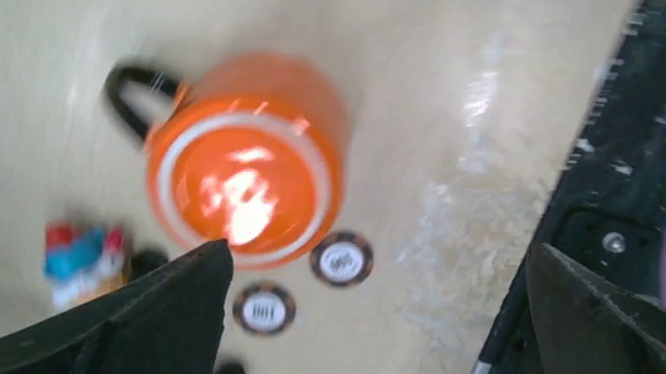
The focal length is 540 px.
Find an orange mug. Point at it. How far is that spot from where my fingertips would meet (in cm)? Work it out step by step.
Where the fingertips would meet: at (378, 255), depth ≈ 14.8 cm
Orange mug: at (245, 149), depth ≈ 21.9 cm
Forward = object depth − fingertip depth = 21.9 − 14.8 = 7.1 cm
Right of the fingertips ≈ -5.8 cm
Down from the fingertips ≈ -3.1 cm
Total distance = √(forward² + right² + down²) = √(7.1² + (-5.8)² + (-3.1)²) = 9.7 cm
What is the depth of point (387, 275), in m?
0.35
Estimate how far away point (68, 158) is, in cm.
29.7
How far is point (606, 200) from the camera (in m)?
0.34
